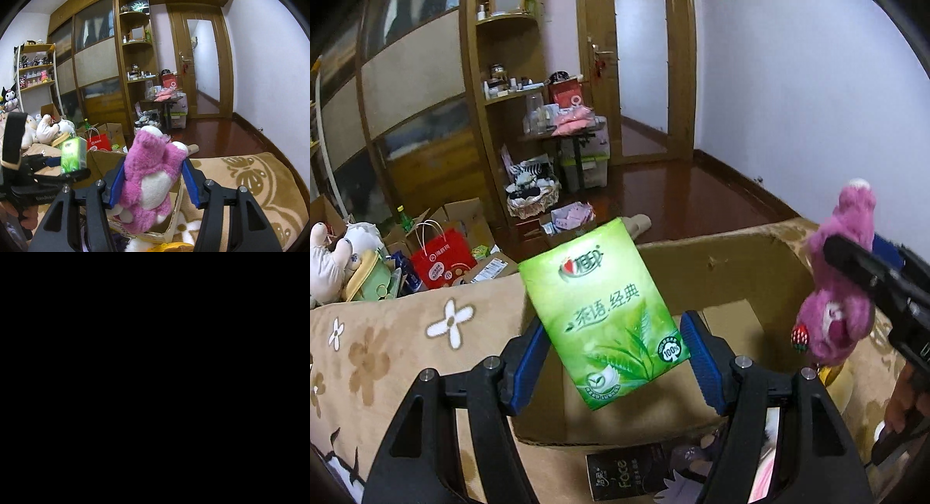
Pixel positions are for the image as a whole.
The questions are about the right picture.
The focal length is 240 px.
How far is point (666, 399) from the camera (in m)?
0.19
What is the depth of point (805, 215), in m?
1.03
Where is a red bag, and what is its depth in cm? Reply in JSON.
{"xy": [442, 256], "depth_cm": 69.4}
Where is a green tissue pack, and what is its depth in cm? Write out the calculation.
Pixel: (605, 318)
Opposite edges: (550, 340), (657, 288)
Size in the image = √((657 − 550)² + (340 − 288)²) = 119 px
Real size ≈ 5.0 cm
Depth = focal length × real size ÷ size in the image = 240 × 5.0 ÷ 119 = 10.1 cm
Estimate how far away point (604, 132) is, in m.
1.27
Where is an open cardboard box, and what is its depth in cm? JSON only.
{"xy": [717, 240], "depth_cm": 20.9}
